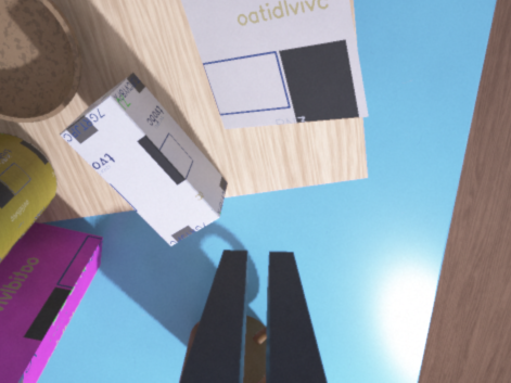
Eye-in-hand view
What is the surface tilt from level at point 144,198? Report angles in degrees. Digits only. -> 0
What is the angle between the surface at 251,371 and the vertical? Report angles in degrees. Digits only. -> 0
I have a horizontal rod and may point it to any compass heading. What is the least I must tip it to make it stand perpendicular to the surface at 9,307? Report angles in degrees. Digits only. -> 0
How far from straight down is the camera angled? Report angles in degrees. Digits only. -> 31
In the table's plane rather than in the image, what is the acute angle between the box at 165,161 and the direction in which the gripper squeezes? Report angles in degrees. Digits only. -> 53
